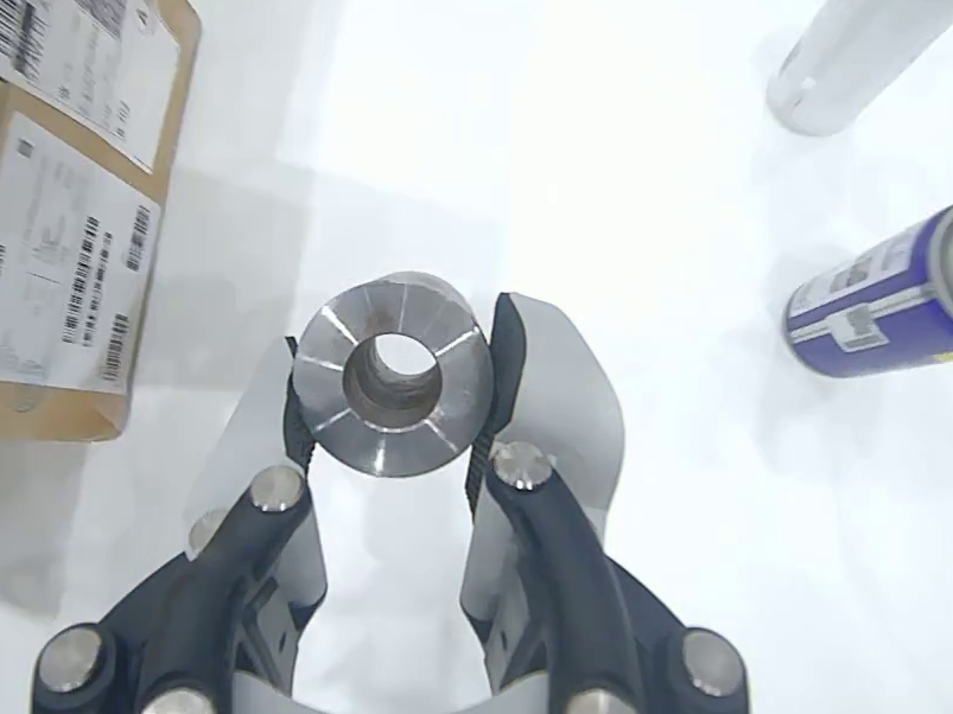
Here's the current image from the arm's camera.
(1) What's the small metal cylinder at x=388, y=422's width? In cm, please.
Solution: around 3.6 centimeters
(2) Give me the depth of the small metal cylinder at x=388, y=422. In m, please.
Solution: around 0.104 meters
